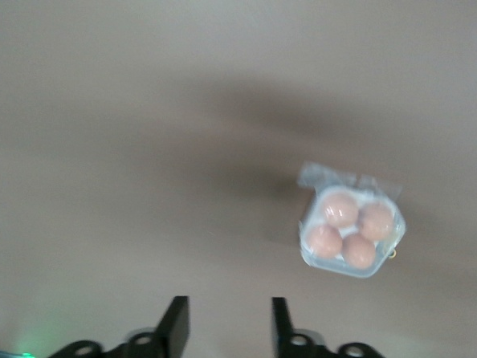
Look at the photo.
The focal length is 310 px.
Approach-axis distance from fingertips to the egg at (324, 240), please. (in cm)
Approximately 21.4 cm.
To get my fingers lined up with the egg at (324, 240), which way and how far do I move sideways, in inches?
Looks like 4.0 in right.
